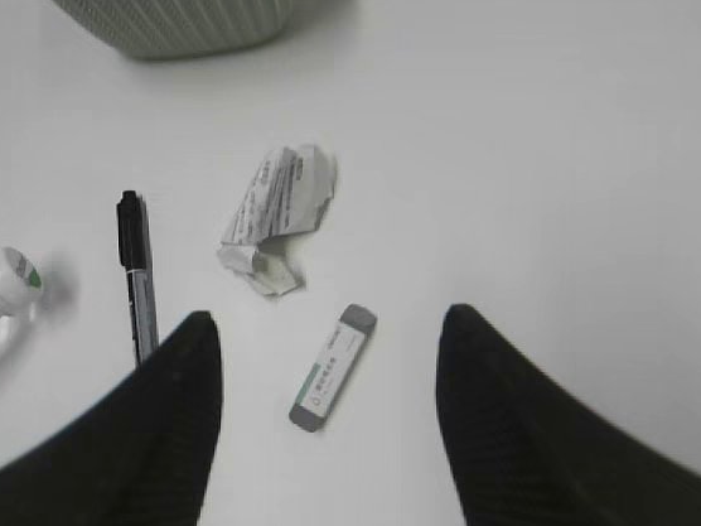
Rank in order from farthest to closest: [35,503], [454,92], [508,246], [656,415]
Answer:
[454,92] > [508,246] > [656,415] > [35,503]

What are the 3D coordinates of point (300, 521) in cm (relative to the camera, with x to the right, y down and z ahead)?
(-2.3, 11.7, 29.1)

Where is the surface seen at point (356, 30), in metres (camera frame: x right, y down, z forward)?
(0.003, -0.142, 0.371)

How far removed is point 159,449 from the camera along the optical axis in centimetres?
8.5

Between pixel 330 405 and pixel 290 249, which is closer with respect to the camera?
pixel 330 405

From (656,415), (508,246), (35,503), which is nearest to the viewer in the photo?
(35,503)

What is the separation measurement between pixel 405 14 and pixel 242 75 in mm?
106

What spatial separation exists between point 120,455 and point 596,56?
351 millimetres

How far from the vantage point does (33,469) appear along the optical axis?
71 mm

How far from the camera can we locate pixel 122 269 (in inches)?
13.27

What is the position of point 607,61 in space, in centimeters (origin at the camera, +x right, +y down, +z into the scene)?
(14.4, -11.4, 34.8)

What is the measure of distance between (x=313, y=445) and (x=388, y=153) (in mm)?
159

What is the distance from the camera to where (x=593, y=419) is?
0.273 feet

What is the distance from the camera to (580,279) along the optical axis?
0.310 meters

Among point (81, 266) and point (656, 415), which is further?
point (81, 266)

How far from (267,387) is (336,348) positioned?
40mm

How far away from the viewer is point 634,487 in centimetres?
6.7

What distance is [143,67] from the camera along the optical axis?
378 mm

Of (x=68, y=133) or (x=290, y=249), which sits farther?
(x=68, y=133)

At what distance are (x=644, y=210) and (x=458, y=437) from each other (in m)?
0.253

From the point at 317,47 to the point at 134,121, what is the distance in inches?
4.68

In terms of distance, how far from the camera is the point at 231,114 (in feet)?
1.183

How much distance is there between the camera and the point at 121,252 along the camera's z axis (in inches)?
13.09
